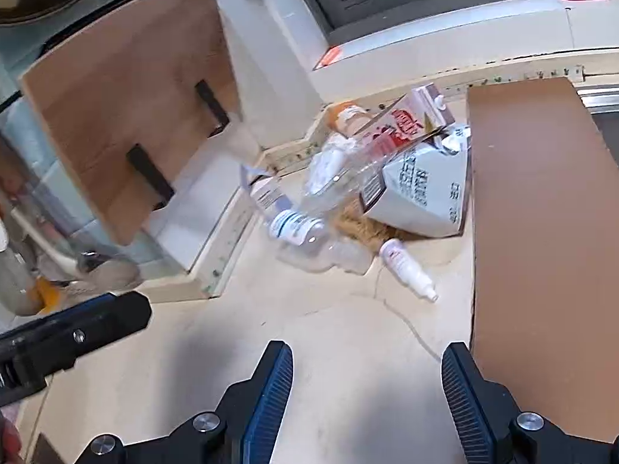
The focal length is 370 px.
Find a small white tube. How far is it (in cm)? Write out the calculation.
Pixel: (407, 269)
Edges: (384, 243), (433, 302)
Size in the image = sqrt((433 - 384)**2 + (302 - 243)**2) = 77 px
True size ~ 9.0 cm
Depth = focal length * true size / size in the image = 370 * 9.0 / 77 = 43.2 cm
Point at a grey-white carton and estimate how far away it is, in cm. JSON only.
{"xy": [422, 193], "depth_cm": 40.7}
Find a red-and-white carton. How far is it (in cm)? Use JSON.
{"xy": [404, 128], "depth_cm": 47.3}
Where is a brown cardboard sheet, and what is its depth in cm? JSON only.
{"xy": [559, 241], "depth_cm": 35.5}
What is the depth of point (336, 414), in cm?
35.5
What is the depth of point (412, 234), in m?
0.468
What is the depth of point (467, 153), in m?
0.453
